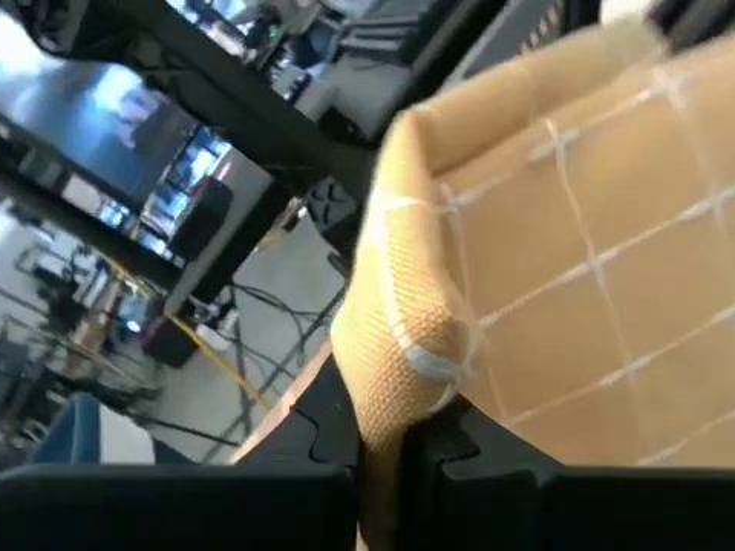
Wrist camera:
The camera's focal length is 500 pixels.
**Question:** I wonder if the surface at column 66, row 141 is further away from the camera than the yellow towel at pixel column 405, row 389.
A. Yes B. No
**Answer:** A

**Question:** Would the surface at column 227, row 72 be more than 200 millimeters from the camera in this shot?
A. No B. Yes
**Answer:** B

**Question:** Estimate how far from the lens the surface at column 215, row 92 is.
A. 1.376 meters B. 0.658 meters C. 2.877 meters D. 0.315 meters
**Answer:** D

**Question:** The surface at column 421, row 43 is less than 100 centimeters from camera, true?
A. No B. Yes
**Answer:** B

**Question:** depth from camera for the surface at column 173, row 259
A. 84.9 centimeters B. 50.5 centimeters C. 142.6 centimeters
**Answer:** A

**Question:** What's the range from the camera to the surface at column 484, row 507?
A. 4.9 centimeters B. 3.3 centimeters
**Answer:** A

